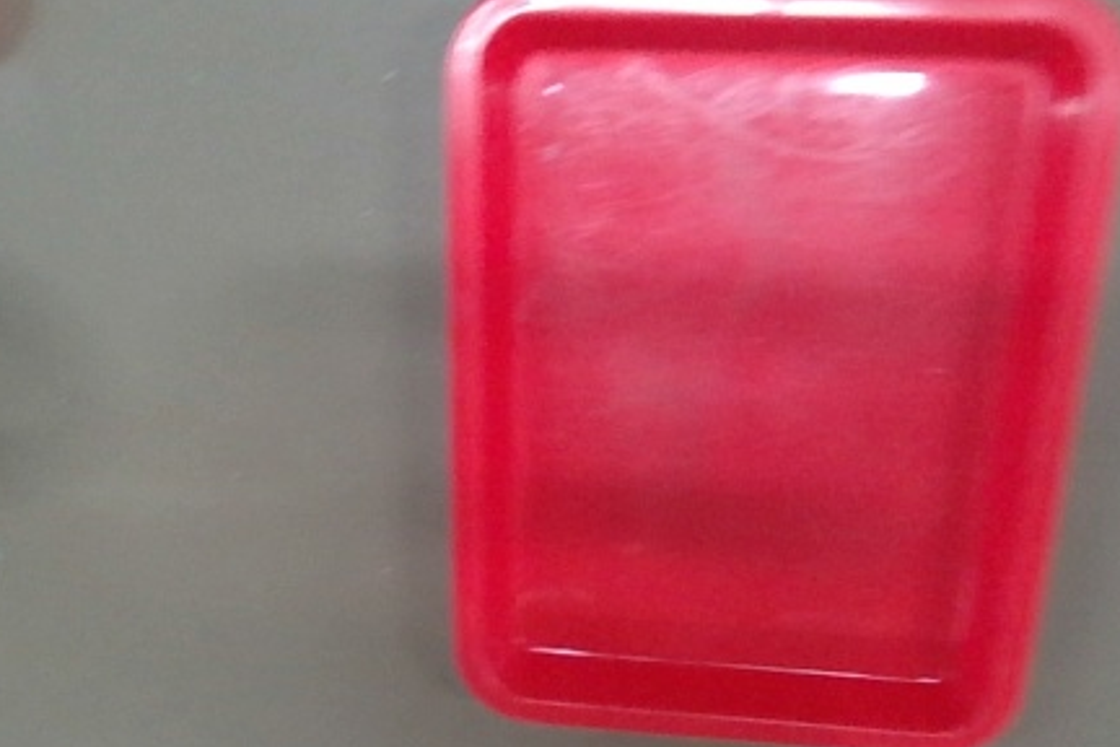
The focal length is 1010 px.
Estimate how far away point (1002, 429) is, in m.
0.438
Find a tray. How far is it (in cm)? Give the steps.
Location: (779, 250)
Edge pixels: (452, 365), (1082, 370)
Size in pixels = √((1082 − 452)² + (370 − 365)²) = 630 px
True size ≈ 26.2 cm
Depth = focal length × true size / size in pixels = 1010 × 26.2 / 630 = 42.0 cm
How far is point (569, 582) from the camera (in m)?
0.494
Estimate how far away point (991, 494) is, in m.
0.448
